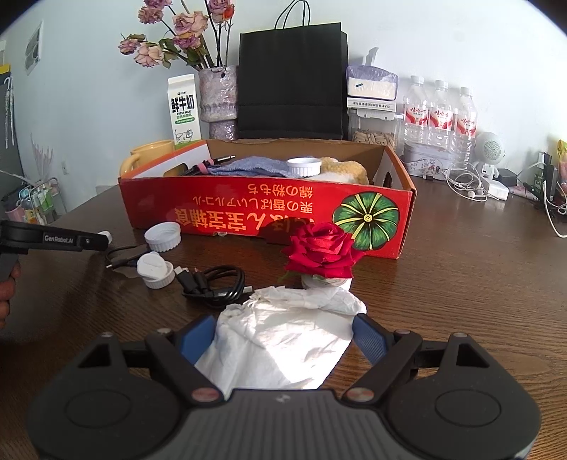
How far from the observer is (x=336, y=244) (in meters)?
0.185

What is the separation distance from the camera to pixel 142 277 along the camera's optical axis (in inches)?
7.92

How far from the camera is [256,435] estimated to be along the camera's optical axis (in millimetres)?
43

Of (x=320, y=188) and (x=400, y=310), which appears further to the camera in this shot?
(x=320, y=188)

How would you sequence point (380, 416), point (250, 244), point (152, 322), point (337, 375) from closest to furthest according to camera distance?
point (380, 416) < point (337, 375) < point (152, 322) < point (250, 244)

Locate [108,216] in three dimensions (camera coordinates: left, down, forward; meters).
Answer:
(0.287, -0.064, 0.357)

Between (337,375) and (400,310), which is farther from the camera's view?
(400,310)

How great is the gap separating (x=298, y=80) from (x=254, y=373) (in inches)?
22.74

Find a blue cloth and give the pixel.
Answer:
[255, 165]

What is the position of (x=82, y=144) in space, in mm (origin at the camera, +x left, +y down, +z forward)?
(1053, -580, 976)

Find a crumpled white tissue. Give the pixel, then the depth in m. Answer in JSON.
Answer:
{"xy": [283, 340], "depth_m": 0.130}

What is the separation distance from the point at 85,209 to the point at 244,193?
0.384m

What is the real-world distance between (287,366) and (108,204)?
1.482 feet

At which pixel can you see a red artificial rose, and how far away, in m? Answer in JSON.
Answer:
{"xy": [323, 251], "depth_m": 0.184}

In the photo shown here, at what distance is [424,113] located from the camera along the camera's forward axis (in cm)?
47.4

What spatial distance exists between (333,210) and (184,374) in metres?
0.190

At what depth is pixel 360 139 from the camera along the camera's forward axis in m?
0.502

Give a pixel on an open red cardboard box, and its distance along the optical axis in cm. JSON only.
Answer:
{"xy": [248, 216], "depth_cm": 25.1}

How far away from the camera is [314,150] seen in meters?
0.411

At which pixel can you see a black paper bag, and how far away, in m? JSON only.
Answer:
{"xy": [292, 79], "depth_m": 0.489}

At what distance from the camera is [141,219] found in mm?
292

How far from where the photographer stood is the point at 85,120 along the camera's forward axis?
2.902 feet
